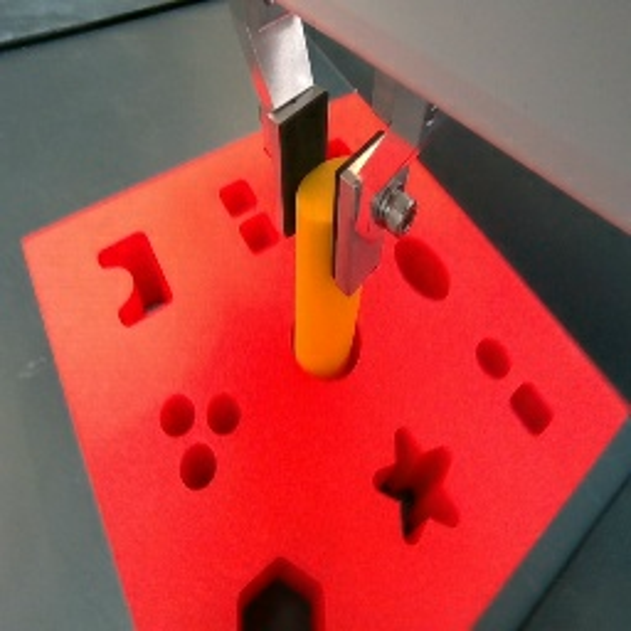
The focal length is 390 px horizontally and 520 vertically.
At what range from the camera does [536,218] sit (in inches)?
10.57

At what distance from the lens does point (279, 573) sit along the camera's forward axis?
0.170 m

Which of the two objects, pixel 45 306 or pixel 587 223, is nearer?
pixel 45 306

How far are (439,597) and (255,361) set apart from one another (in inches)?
4.26

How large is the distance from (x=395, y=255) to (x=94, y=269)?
0.169 meters

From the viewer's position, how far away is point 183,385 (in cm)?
17.6

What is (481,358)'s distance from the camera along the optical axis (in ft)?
0.695

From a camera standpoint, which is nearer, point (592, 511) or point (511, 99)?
point (511, 99)

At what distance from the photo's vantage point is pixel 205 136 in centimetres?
32.5

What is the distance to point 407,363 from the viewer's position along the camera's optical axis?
0.633 feet

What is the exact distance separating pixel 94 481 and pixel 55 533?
61 mm

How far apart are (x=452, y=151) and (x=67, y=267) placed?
27.7cm

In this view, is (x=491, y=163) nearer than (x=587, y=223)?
No

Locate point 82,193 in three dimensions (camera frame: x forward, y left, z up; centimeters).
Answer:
(28.5, 16.9, 6.8)

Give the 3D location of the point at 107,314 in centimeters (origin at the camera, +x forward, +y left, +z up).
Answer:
(18.8, 9.9, 0.0)

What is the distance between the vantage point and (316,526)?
0.157 m

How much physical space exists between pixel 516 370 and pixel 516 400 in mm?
13

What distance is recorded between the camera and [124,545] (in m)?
0.146

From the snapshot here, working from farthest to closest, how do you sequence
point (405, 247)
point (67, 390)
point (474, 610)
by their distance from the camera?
point (405, 247) > point (67, 390) > point (474, 610)

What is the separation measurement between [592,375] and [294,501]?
6.51 inches

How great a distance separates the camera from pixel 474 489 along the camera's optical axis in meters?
0.169

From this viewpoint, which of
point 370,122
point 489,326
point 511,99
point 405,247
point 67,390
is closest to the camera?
point 511,99

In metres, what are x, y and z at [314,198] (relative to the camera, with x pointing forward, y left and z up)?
(0.142, -0.002, 0.032)
